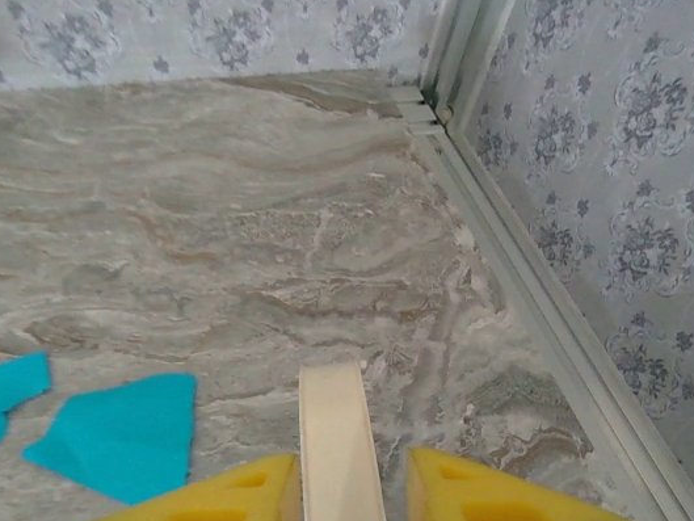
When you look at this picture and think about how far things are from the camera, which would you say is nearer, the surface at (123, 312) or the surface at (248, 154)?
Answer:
surface at (123, 312)
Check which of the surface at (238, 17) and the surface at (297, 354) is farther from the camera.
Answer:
surface at (238, 17)
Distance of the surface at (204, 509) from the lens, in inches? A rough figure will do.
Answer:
3
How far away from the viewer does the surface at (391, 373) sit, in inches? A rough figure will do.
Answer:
11
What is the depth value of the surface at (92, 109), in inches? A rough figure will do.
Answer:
15
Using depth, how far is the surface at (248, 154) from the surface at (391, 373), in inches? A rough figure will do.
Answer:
8
